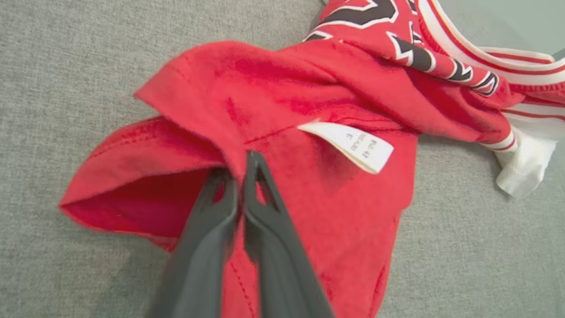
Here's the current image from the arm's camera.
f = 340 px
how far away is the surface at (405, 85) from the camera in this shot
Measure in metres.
approx. 0.199 m
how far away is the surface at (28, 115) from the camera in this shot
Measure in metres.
approx. 0.114 m
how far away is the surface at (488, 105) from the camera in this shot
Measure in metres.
approx. 0.250 m
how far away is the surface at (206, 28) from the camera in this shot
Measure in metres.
approx. 0.179 m
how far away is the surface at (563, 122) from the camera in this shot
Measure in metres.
approx. 0.291 m
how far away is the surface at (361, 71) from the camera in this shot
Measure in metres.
approx. 0.174 m
